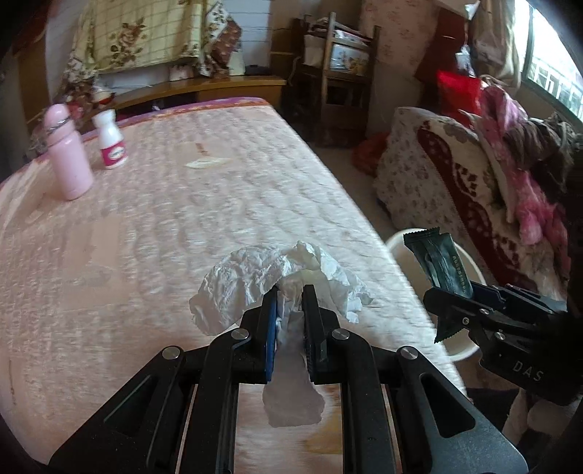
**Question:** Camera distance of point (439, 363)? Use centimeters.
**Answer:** 15.2 centimeters

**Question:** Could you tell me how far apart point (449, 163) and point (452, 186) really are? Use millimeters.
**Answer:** 72 millimeters

